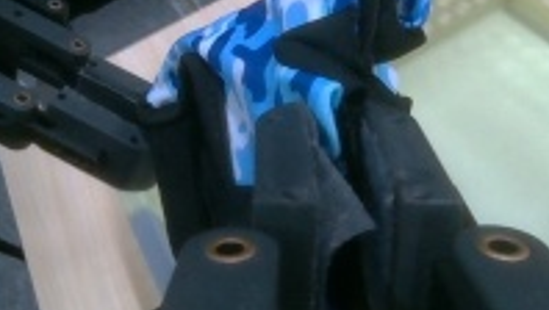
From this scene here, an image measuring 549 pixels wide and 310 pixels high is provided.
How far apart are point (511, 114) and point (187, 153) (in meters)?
0.28

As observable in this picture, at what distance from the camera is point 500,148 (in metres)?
0.35

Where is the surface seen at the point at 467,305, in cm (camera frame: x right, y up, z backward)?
(2.0, -1.6, -6.5)

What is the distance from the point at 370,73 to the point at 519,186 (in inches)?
10.40

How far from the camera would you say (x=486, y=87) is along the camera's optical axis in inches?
14.64

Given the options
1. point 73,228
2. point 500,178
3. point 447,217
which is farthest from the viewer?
point 73,228

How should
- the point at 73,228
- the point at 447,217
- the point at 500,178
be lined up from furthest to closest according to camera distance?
the point at 73,228, the point at 500,178, the point at 447,217

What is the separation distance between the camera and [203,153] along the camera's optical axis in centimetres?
12.1

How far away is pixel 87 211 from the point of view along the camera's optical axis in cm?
38.3

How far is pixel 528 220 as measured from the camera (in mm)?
321

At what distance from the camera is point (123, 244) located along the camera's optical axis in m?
0.36

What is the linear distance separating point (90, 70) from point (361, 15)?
139 mm

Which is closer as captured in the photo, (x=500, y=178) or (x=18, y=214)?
(x=500, y=178)

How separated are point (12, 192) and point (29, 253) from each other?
0.173 feet

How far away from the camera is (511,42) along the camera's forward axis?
0.39 meters

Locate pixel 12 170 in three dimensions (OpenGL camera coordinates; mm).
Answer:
(-181, -10, -416)

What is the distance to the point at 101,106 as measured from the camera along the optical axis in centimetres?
19.1

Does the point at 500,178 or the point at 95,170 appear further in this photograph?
the point at 500,178

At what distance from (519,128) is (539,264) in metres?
0.31

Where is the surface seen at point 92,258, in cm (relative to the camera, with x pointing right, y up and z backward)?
(-10.8, -6.1, -36.4)

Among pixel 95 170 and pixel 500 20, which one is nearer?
pixel 95 170

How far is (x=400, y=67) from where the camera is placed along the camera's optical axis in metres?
0.39
